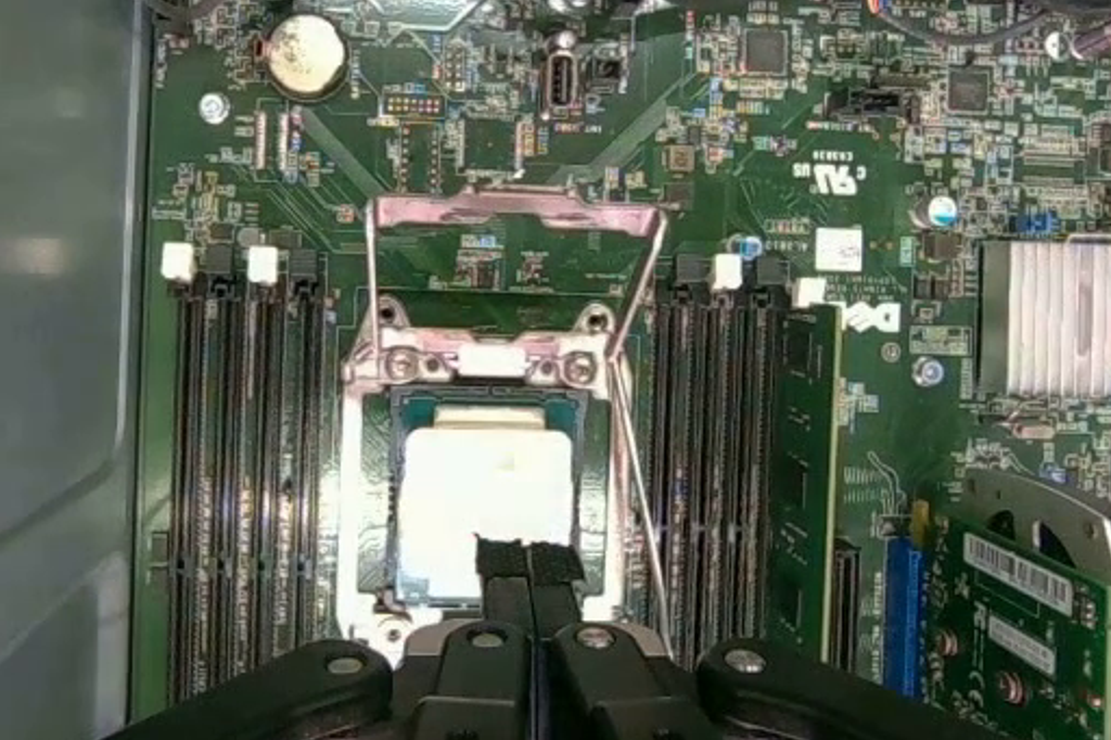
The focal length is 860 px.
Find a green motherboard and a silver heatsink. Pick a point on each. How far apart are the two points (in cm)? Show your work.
Green motherboard: pixel (838, 163), depth ≈ 23.6 cm
Silver heatsink: pixel (1070, 309), depth ≈ 22.8 cm
Gap across the image ≈ 7.2 cm
Depth gap = 23.6 − 22.8 = 0.8 cm
Total distance = √(gap across the image² + depth gap²) = √(7.2² + 0.8²) = 7.2 cm
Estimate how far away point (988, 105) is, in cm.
23.8
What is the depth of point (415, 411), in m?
0.221
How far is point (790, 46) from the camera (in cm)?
23.5
